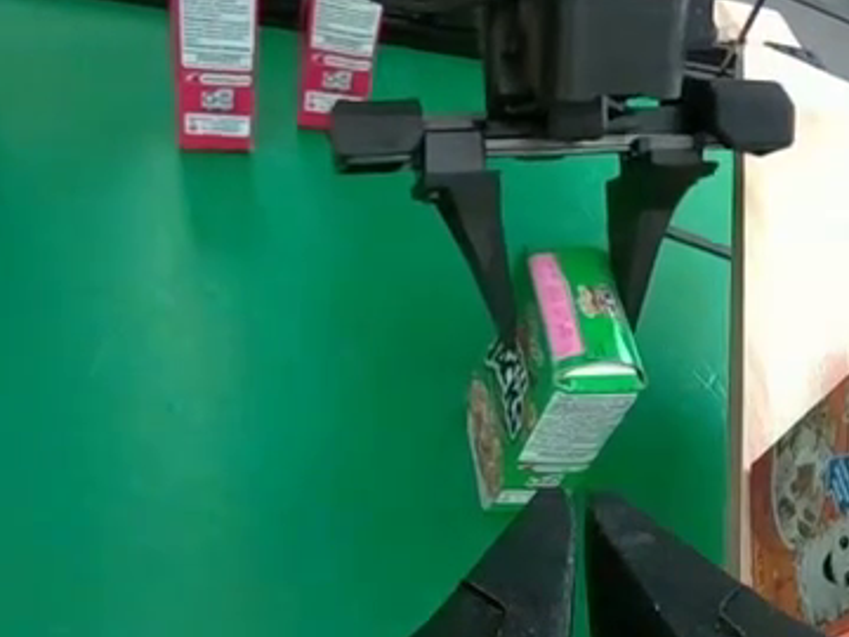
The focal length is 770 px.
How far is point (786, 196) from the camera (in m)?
0.360
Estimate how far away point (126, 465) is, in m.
0.347
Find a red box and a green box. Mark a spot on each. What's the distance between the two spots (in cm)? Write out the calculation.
Red box: at (201, 71), depth ~ 42.0 cm
Green box: at (557, 381), depth ~ 29.7 cm
Offset in the image plane ~ 25.7 cm
Depth offset = 42.0 - 29.7 = 12.3 cm
Total distance = sqrt(offset in the image plane**2 + depth offset**2) = sqrt(25.7**2 + 12.3**2) = 28.5 cm
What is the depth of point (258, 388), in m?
0.388
